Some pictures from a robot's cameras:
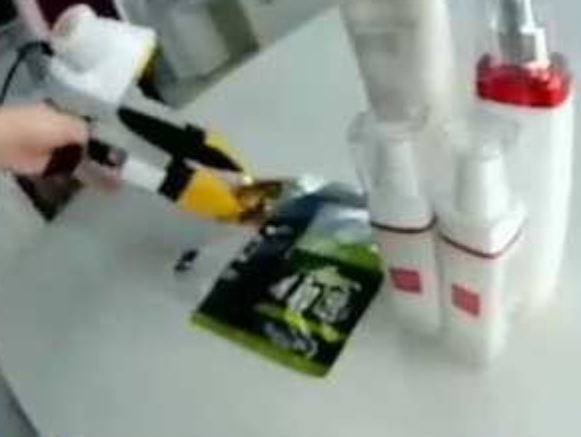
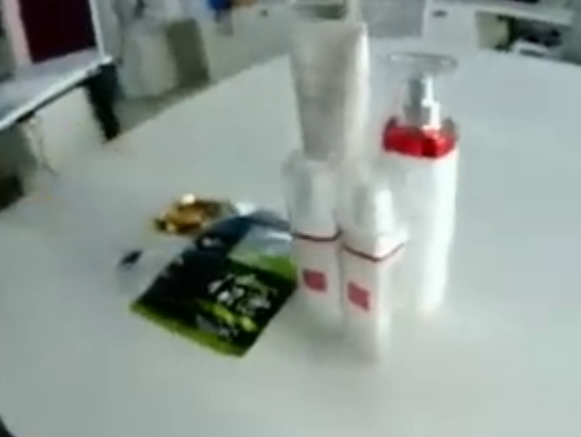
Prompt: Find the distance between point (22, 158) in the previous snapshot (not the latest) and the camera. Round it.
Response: ~12in

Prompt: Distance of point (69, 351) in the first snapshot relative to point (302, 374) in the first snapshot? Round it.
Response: ~8in

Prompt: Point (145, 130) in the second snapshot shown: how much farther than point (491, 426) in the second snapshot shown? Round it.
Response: ~20in

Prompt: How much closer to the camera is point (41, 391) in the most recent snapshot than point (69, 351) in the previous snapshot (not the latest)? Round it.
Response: 2in

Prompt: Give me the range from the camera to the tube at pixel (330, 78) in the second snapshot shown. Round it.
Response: ~9in

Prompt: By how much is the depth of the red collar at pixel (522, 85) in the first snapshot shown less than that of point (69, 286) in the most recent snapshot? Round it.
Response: 9in

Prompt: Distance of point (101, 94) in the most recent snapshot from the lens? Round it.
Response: ~33in

